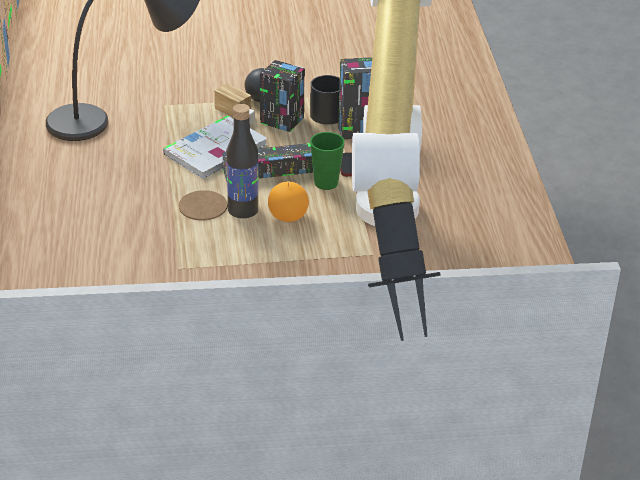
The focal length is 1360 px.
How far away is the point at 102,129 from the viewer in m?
2.844

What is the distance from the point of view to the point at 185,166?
2.756 meters

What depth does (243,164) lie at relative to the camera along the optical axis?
254.7cm

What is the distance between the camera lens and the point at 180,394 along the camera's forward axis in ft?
7.771

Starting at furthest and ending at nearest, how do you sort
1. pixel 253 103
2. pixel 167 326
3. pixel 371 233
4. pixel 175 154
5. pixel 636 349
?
pixel 636 349 → pixel 253 103 → pixel 175 154 → pixel 371 233 → pixel 167 326

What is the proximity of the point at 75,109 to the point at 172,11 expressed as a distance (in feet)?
0.957

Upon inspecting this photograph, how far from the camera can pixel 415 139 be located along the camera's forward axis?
2143 mm

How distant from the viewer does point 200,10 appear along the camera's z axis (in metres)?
3.287

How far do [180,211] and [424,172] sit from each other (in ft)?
1.655

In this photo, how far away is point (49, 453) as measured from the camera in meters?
2.426

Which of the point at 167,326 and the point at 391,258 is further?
the point at 167,326

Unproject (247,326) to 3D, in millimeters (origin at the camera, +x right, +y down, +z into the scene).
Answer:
(-122, 145, 2288)

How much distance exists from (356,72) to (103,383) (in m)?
0.847

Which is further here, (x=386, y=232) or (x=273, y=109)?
(x=273, y=109)

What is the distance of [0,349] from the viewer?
2267mm

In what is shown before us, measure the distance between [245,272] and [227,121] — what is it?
19.21 inches

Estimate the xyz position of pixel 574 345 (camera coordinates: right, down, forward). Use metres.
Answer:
(0.446, 0.185, 2.388)
